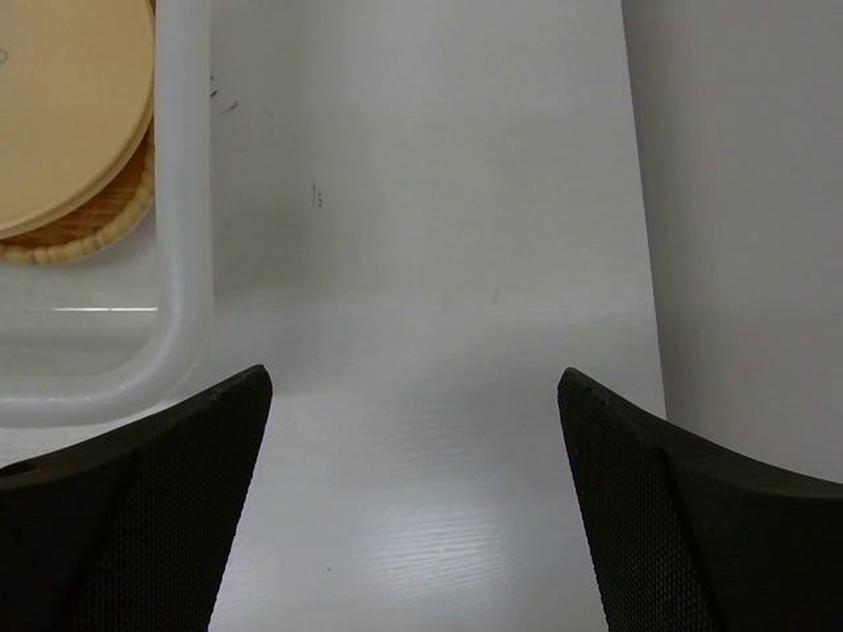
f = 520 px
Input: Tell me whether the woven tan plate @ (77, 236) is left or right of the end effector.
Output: It's left for the woven tan plate @ (77, 236).
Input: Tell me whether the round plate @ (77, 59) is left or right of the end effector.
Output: It's left for the round plate @ (77, 59).
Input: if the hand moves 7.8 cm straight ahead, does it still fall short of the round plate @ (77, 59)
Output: yes
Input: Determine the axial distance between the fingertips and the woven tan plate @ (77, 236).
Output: 4.8 in along the approach axis.
